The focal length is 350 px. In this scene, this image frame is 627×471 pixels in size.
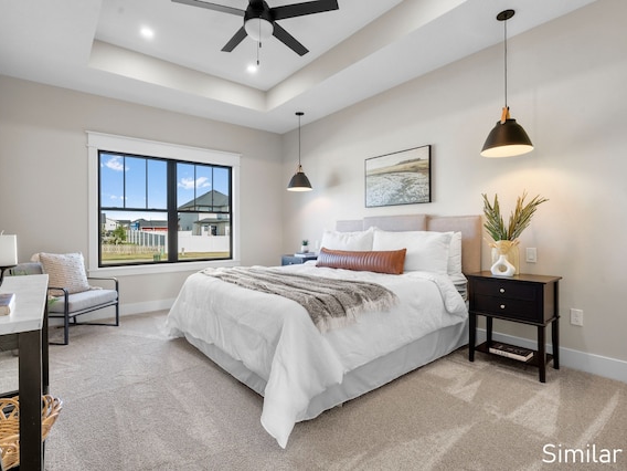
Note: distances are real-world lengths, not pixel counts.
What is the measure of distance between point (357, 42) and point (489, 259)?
252cm

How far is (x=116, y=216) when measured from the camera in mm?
4678

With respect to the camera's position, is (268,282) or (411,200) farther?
(411,200)

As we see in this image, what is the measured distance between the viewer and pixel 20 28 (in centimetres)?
298

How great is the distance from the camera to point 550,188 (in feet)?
9.43

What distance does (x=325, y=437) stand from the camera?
74.9 inches

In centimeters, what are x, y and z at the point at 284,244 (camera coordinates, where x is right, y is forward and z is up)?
(-50, 605, -16)

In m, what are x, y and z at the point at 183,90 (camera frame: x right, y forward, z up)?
(-1.57, 4.24, 1.76)

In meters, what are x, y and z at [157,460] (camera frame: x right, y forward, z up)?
(-0.77, 1.74, -1.11)

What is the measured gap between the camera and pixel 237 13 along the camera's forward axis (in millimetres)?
2743

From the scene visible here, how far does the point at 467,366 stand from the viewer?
2823 millimetres

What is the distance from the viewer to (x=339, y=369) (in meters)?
2.07

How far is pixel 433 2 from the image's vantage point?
2.82 meters

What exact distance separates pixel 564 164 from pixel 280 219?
421 cm

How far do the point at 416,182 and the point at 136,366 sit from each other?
3.27 metres

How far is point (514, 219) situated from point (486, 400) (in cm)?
149

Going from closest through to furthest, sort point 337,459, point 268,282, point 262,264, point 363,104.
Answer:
point 337,459, point 268,282, point 363,104, point 262,264

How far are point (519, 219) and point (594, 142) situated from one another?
0.77m

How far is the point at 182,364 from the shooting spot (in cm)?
293

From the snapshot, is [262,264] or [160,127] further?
[262,264]

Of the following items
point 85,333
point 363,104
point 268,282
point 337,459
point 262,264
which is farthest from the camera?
point 262,264

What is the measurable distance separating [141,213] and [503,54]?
4670 mm

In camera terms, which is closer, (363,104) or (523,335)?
(523,335)
